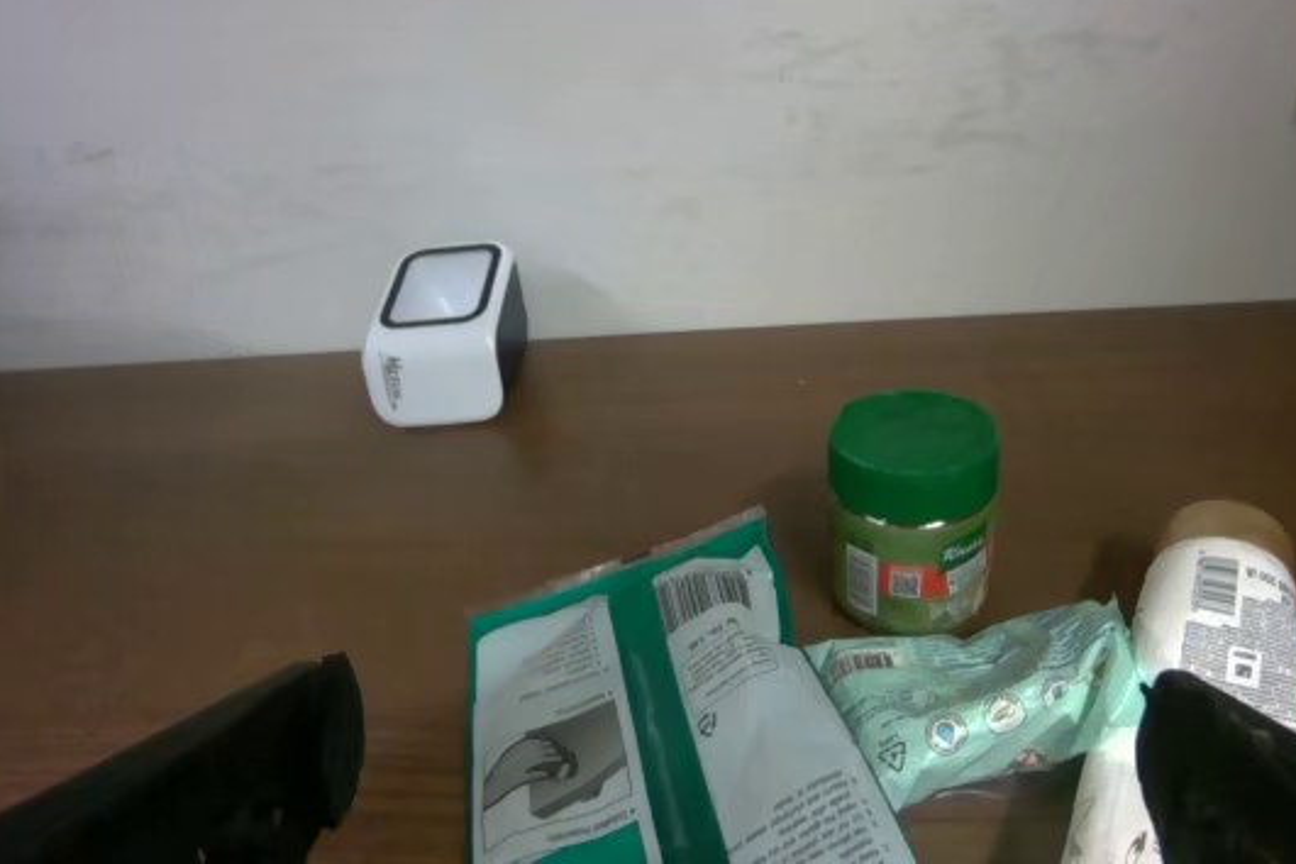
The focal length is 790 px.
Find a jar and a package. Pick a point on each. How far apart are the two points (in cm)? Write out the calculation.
Jar: pixel (914, 438), depth ~ 30.7 cm
Package: pixel (665, 752), depth ~ 26.3 cm
Difference in the image plane ~ 13.9 cm
Depth difference = 30.7 - 26.3 = 4.4 cm
Total distance = sqrt(difference in the image plane**2 + depth difference**2) = sqrt(13.9**2 + 4.4**2) = 14.6 cm
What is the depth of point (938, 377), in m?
0.53
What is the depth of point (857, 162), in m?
0.56
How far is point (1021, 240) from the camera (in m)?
0.57
